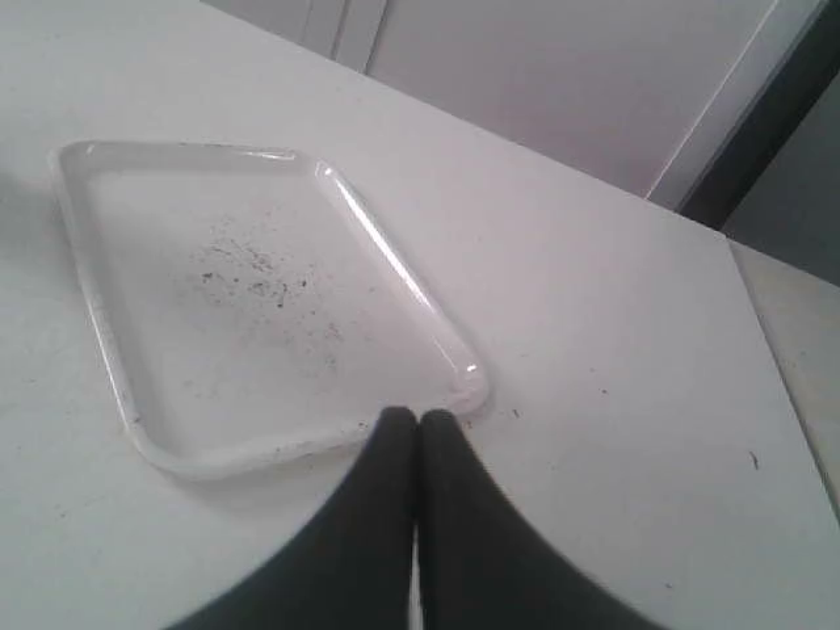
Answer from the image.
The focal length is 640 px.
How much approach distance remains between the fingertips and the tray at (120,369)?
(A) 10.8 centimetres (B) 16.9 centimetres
B
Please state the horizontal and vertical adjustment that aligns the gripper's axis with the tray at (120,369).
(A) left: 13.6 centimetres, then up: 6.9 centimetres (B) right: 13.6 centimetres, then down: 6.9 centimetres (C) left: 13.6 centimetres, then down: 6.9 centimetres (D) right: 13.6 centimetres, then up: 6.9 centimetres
C
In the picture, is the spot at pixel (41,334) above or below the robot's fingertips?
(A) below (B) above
B
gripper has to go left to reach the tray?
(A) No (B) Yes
B
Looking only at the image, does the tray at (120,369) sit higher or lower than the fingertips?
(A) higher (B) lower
A
